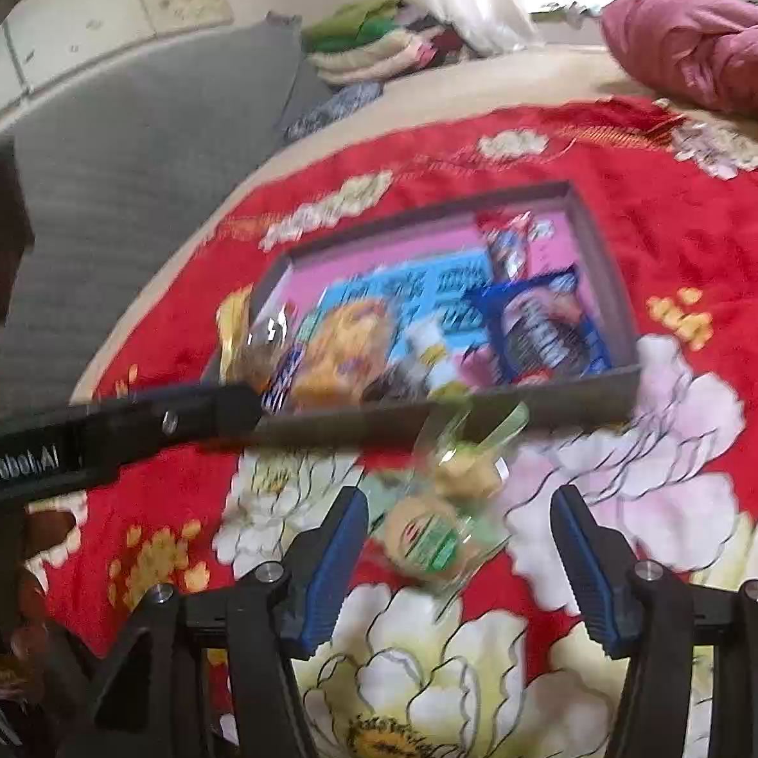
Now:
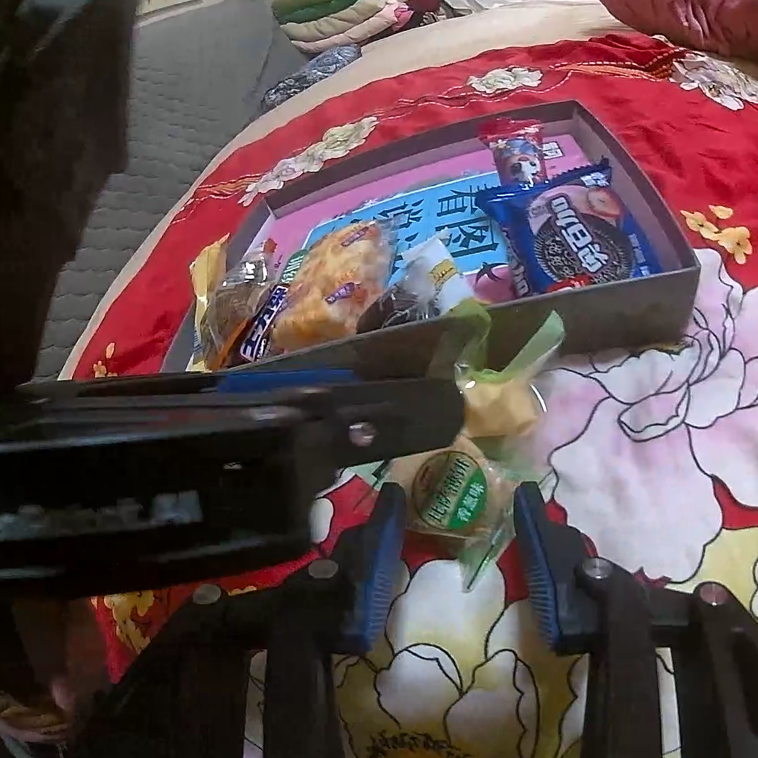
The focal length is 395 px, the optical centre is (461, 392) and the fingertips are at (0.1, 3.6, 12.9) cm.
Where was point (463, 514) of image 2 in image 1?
[439, 561]
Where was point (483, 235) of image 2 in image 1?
[473, 316]
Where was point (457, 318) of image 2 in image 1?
[441, 402]
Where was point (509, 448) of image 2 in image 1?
[476, 506]
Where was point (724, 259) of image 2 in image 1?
[682, 346]
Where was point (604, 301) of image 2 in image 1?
[559, 392]
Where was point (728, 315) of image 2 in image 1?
[673, 401]
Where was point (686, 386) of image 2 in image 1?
[624, 463]
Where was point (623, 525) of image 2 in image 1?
[557, 572]
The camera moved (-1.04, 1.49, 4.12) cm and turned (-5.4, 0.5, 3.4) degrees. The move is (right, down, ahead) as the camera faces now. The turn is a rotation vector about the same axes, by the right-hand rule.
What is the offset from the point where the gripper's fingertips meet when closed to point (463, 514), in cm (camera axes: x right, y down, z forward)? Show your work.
Same point in image 1: (439, 561)
Lens distortion: too large to triangulate
Depth ~ 12.2 cm
Right of the camera = (x - centre x) * depth / focal length = (463 - 461) * 12.2 / 395 = 0.1 cm
Down from the camera = (y - centre y) * depth / focal length = (514 - 392) * 12.2 / 395 = 3.8 cm
Offset = (right, down, depth) - fingertips = (0.1, 3.8, 12.2) - (0.1, 3.6, 12.9) = (0.0, 0.2, -0.7) cm
Between the fingers? yes
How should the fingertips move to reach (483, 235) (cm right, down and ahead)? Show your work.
Same point in image 1: (473, 316)
Lens distortion: too large to triangulate
Depth ~ 21.9 cm
Right of the camera ~ 1.3 cm
Down from the camera ~ -9.2 cm
Offset = (right, down, depth) - fingertips = (1.3, -9.2, 21.9) - (0.1, 3.6, 12.9) = (1.2, -12.8, 9.0) cm
Between the fingers? no
